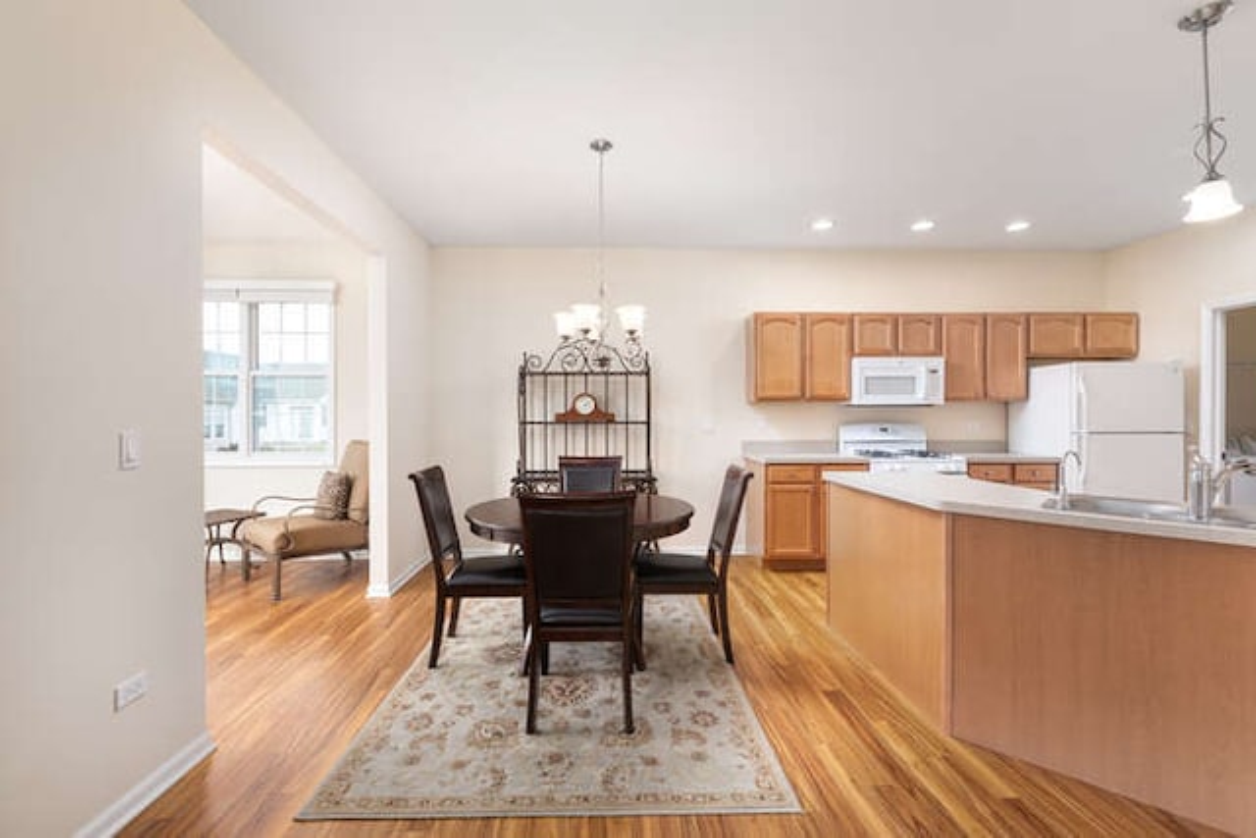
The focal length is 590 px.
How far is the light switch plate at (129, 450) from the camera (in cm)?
181.2
